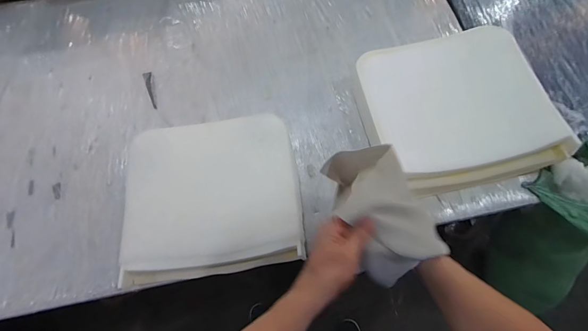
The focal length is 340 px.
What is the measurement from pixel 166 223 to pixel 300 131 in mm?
461

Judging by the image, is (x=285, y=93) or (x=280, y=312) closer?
(x=280, y=312)

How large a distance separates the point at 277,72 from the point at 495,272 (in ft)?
3.55

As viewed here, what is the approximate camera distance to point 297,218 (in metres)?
0.85

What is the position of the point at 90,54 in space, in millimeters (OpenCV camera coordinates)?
(-725, -394, 1214)

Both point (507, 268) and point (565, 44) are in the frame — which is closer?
point (565, 44)

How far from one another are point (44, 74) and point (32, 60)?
0.09 meters

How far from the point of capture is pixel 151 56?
3.917 feet

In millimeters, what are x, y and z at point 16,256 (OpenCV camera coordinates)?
(-765, 251, 940)

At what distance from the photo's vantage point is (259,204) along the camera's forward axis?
34.45 inches

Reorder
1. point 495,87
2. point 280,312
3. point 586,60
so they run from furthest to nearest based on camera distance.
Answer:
point 586,60 → point 495,87 → point 280,312

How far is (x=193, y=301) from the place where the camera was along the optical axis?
1.49 m

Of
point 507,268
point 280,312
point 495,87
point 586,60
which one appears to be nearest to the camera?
point 280,312

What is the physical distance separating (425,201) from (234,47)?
31.99 inches

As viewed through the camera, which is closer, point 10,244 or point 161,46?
point 10,244

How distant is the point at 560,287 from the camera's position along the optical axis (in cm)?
113.5

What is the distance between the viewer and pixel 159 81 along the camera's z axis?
1155 mm

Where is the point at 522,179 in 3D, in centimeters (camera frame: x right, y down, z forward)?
(61.5, 3.8, 92.0)

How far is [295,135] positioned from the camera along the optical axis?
1038mm

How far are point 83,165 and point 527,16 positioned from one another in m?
1.51

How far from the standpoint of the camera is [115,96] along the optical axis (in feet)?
3.70

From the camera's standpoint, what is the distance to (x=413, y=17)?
1.21m

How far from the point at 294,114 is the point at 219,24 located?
48.5 centimetres
